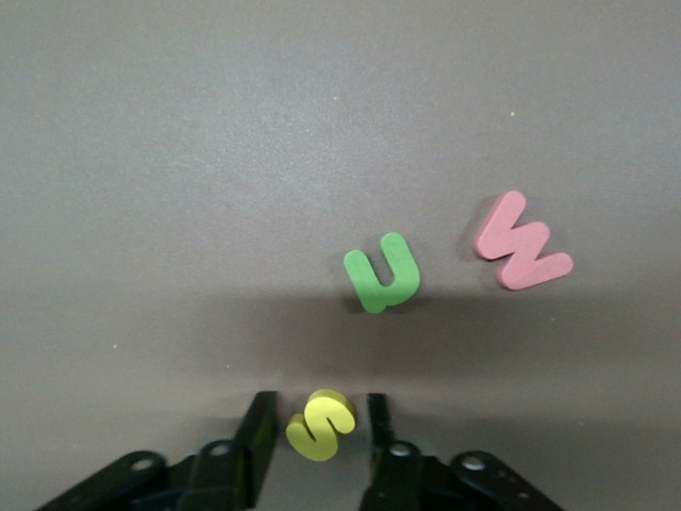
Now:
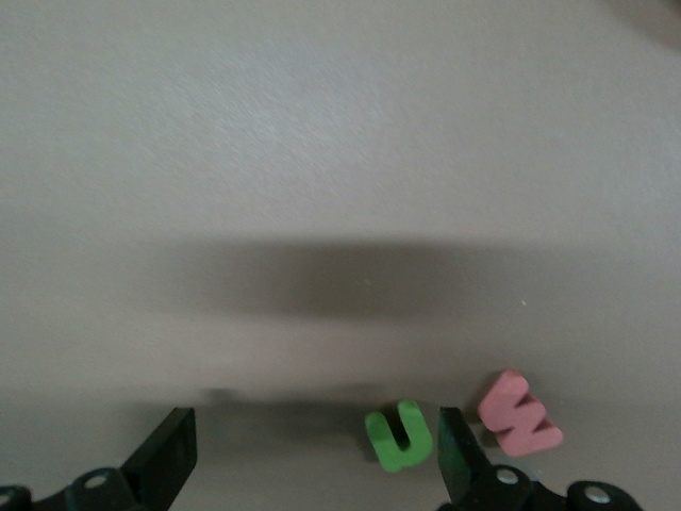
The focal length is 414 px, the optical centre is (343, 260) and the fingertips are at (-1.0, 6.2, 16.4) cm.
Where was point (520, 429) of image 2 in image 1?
[521, 255]
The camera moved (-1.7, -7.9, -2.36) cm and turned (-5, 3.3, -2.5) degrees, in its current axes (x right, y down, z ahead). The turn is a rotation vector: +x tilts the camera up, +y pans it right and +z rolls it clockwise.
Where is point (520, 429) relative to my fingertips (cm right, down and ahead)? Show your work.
In image 1: (521, 255)
Lens distortion: small
Corrected for the turn = (521, 255) rotated by (5, -3.3, 2.5) degrees = (495, 226)
Parallax in y = 226 - 429 = -203 px
Pixels from centre = 226 - 260 = -34 px
Depth = (focal length · move down - pixels from centre · move ahead) / parallax = (414 · (-7.9) - (-34) · (-2.36)) / (-203) = (-3270.6 - 80.24) / (-203) = -3350.84 / (-203) = 16.5 cm
Right of the camera = (x - centre x) · depth / focal length = (520 - 343) · 16.5 / 414 = 7.1 cm
Down from the camera = (y - centre y) · depth / focal length = (429 - 260) · 16.5 / 414 = 6.7 cm
Offset = (right, down, depth) - fingertips = (7.1, 6.7, 16.5) - (-1.0, 6.2, 16.4) = (8.1, 0.5, 0.1) cm
Between the fingers? no
